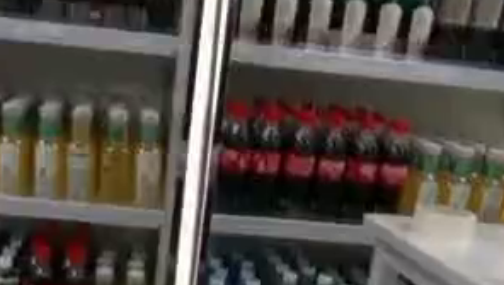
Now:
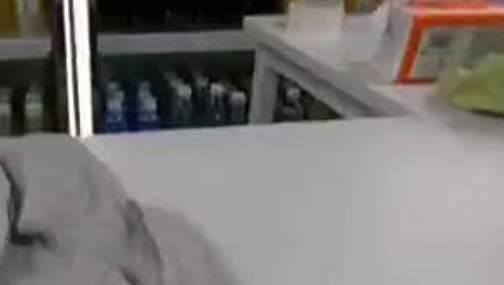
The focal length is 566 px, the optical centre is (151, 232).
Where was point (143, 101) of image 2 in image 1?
[246, 282]
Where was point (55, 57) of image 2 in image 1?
[163, 228]
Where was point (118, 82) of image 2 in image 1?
[222, 259]
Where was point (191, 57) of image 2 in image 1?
[301, 243]
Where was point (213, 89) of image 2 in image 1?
[321, 279]
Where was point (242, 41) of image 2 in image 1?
[357, 235]
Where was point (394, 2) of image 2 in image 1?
out of view
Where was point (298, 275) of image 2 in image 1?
out of view
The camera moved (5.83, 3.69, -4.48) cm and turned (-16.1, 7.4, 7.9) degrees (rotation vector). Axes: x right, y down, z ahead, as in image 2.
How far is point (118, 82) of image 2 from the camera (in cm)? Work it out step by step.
Match in image 1: (222, 259)
Lens distortion: small
With the camera's turn undone = (222, 259) rotated by (16.1, -7.4, -7.9) degrees = (141, 93)
Shift in x = 141 - 118 = 23 px
Pixels from centre = 141 - 151 = -10 px
Depth = (focal length * move right - pixels from centre * move ahead) / shift = (566 * 5.83 - (-10) * (-4.48)) / 23 = (3299.78 - 44.8) / 23 = 3254.98 / 23 = 141.5 cm
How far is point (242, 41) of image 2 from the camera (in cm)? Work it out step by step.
Match in image 1: (357, 235)
Lens distortion: small
With the camera's turn undone = (357, 235) rotated by (16.1, -7.4, -7.9) degrees = (272, 51)
Shift in x = 272 - 242 = 30 px
Pixels from centre = 272 - 151 = 121 px
Depth = (focal length * move right - pixels from centre * move ahead) / shift = (566 * 5.83 - 121 * (-4.48)) / 30 = (3299.78 - (-542.08)) / 30 = 3841.86 / 30 = 128.1 cm
